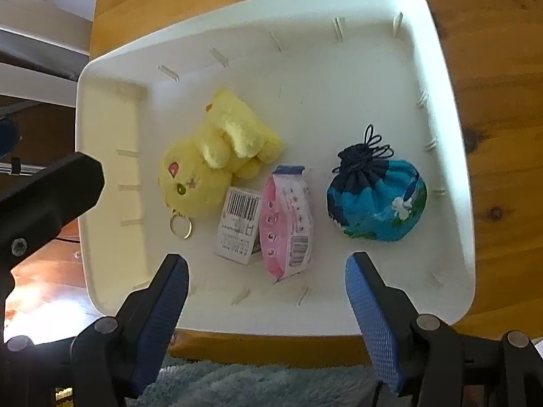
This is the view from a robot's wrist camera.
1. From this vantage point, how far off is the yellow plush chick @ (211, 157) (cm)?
Roughly 25.4 cm.
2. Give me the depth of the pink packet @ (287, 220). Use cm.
Roughly 23.5 cm.
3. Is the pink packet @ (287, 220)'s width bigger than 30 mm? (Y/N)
Y.
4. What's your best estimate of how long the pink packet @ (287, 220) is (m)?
Roughly 0.088 m.
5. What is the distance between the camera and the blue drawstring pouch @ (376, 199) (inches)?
Roughly 8.4 in.
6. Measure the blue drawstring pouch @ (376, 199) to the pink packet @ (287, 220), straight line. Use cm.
Roughly 6.7 cm.
